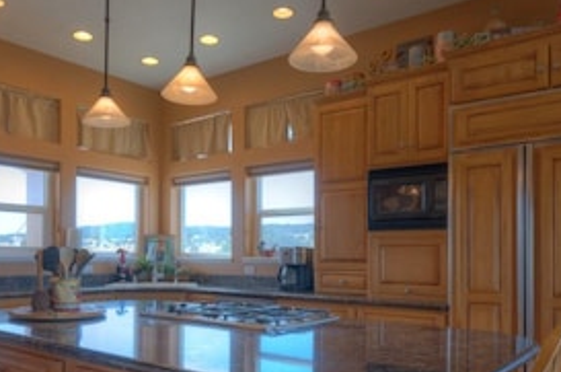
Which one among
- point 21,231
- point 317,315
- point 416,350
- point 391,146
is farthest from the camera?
point 21,231

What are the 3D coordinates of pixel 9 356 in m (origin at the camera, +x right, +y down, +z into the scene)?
(-0.99, 0.62, 1.75)

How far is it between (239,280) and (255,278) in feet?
0.59

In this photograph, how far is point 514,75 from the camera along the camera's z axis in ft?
10.5

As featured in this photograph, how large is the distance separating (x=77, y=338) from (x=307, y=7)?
311 cm

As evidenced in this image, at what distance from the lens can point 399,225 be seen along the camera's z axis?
3607mm

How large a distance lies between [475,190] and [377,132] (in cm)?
87

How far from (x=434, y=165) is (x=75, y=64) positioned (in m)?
3.38

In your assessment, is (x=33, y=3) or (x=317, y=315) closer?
(x=317, y=315)

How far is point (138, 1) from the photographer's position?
3.84 meters

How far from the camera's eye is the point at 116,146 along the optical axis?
5.21 metres

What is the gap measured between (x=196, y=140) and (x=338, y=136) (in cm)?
192

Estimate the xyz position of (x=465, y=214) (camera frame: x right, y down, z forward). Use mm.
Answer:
(1098, 196, 3243)

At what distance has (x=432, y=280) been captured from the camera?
342cm

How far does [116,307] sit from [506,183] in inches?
89.5

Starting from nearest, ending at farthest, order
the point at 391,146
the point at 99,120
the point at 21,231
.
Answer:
the point at 99,120 < the point at 391,146 < the point at 21,231

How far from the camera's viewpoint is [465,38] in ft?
11.7

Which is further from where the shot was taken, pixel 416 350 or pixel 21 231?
pixel 21 231

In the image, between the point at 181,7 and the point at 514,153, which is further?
the point at 181,7

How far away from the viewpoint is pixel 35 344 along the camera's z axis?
5.14 feet

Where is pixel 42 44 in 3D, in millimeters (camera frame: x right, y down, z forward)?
(-2042, -1177, 4483)

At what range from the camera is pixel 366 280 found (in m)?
3.75

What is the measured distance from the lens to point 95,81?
5060 mm
